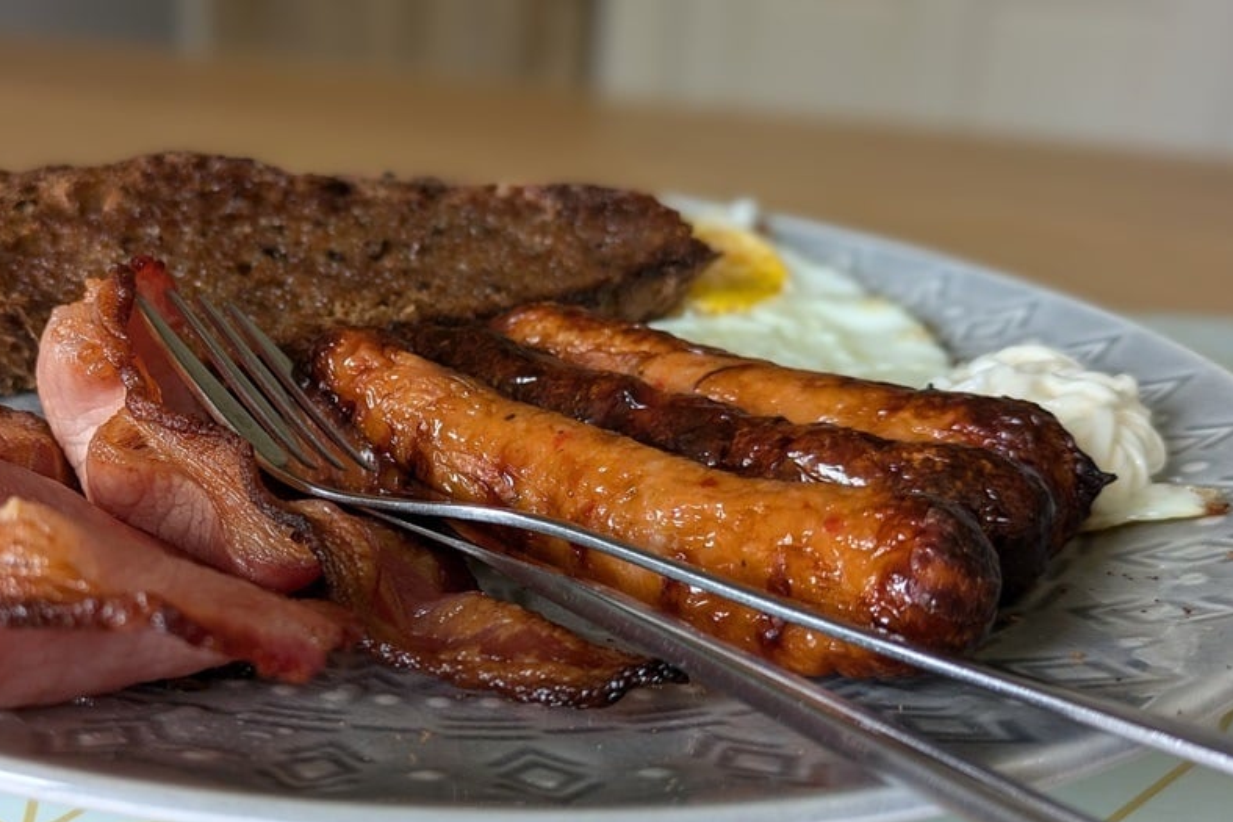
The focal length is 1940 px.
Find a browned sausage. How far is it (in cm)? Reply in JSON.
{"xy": [681, 515], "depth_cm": 27.3}
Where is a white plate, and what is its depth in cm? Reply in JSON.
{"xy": [549, 755], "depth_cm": 23.9}
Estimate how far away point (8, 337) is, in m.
0.37
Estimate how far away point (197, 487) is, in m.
0.28
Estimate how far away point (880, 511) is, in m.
0.26
